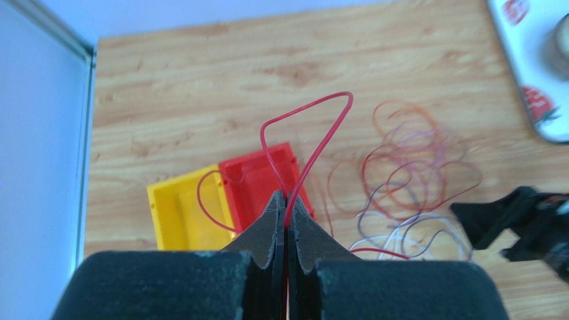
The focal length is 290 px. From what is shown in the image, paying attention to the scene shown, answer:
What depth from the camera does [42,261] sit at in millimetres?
499

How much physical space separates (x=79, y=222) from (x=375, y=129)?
610 millimetres

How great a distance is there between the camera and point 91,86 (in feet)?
2.051

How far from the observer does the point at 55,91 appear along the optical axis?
568 millimetres

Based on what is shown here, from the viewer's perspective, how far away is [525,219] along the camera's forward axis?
0.328m

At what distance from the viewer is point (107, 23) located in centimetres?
59.2

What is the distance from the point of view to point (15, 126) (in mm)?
480

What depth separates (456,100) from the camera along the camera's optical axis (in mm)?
550

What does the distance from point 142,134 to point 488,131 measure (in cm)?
66.2

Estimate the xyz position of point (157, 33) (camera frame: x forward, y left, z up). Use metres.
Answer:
(0.624, 0.287, 0.283)

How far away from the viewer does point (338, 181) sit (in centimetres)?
52.5

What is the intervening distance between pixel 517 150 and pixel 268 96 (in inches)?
18.61

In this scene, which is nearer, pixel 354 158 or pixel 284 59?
pixel 354 158

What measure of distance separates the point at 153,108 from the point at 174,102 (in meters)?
0.046

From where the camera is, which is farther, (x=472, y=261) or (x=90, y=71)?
(x=90, y=71)

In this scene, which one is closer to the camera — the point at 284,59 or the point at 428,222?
the point at 428,222

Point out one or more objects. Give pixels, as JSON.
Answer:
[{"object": "red cable", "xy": [324, 142]}]

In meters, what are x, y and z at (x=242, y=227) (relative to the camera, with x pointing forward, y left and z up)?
(0.448, 0.071, -0.100)
